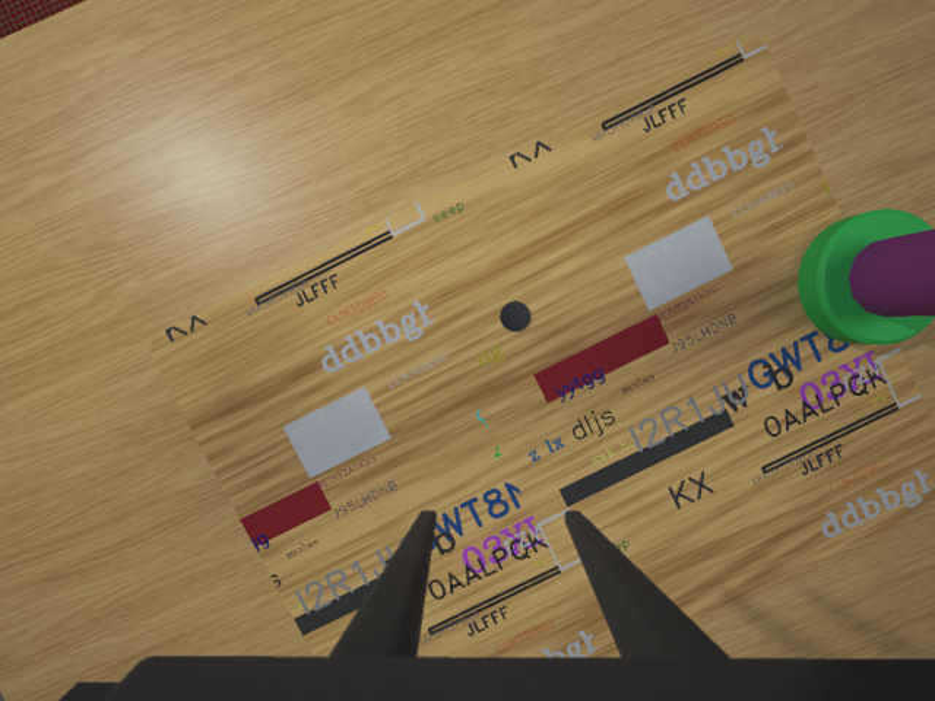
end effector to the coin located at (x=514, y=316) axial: 0.18 metres
